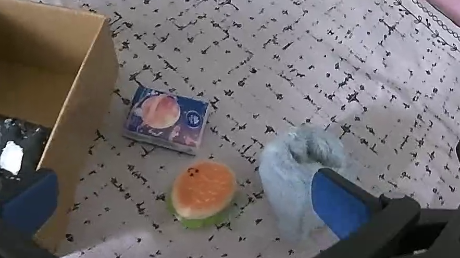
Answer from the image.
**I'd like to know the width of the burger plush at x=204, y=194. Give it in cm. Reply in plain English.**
The burger plush at x=204, y=194 has a width of 5.9 cm.

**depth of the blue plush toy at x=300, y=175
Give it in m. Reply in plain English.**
The blue plush toy at x=300, y=175 lies at roughly 0.271 m from the camera.

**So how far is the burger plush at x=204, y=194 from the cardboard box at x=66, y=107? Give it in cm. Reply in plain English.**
Taking depth into account, the burger plush at x=204, y=194 and the cardboard box at x=66, y=107 are 12.9 cm apart.

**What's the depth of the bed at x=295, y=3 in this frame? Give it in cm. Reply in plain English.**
The z-distance from the camera to the bed at x=295, y=3 is 48.8 cm.

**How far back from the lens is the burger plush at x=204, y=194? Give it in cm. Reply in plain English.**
The distance between the lens and the burger plush at x=204, y=194 is 30.3 cm.

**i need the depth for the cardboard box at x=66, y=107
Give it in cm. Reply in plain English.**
The estimated depth of the cardboard box at x=66, y=107 from the camera is 26.4 cm.

